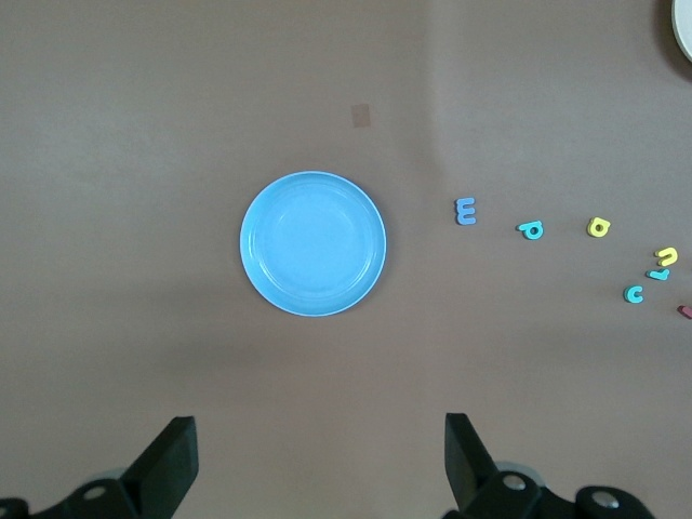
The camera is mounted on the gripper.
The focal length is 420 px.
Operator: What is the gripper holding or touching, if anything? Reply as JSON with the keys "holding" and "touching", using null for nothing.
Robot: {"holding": null, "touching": null}
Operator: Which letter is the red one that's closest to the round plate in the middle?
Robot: The letter closest to that plate is blue, not red, and it looks like an E.
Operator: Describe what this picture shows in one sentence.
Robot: A round blue plate lies on a plain grey-brown surface with several small colourful letters scattered to its right, part of a white round object in the top right corner, and two dark gripper fingers at the bottom.
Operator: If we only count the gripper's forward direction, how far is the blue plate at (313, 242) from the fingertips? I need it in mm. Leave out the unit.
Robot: 430
